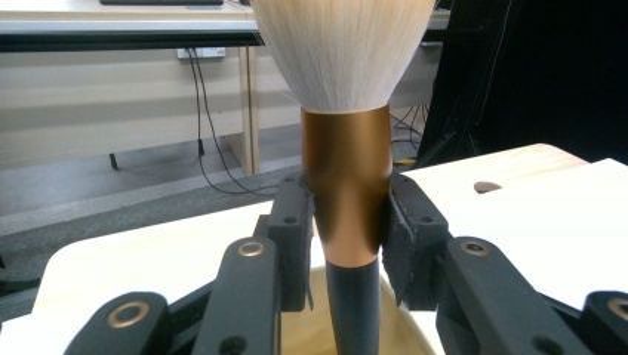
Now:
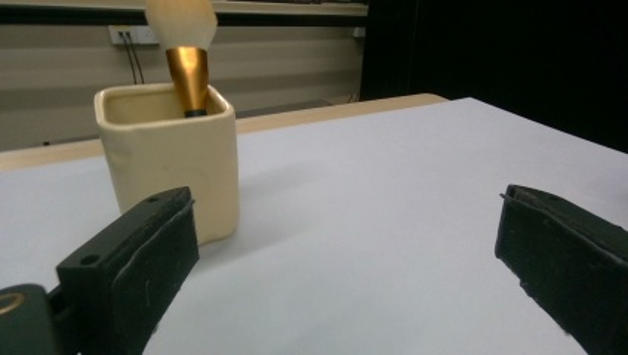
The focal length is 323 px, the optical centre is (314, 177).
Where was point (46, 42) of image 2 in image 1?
[116, 57]
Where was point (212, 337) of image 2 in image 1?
out of view
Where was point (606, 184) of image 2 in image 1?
out of view
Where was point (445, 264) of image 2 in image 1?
out of view
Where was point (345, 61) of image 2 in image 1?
[411, 71]
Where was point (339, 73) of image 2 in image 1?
[403, 83]
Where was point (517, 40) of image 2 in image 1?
out of view
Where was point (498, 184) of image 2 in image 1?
out of view
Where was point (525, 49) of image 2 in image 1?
out of view
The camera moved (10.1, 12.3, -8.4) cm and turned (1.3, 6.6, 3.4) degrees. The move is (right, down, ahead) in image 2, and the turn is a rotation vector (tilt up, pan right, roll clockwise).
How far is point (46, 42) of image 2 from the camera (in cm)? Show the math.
Same point in image 1: (116, 57)
Lens distortion: small
With the camera's turn undone = (116, 57) rotated by (-1.3, -6.6, -3.4) degrees = (55, 70)
Disparity in y = 70 − 42 = 28 px
Pixels from centre = 70 − 177 = -107 px
Depth = (focal length × move down − pixels from centre × move ahead) ÷ disparity = (323 × 12.3 − (-107) × (-8.4)) ÷ 28 = (3972.9 − 898.8) ÷ 28 = 3074.1 ÷ 28 = 109.8 cm
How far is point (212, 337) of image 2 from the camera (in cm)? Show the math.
Same point in image 1: out of view, so can't triangulate
Depth by eye ≈ 19.5 cm
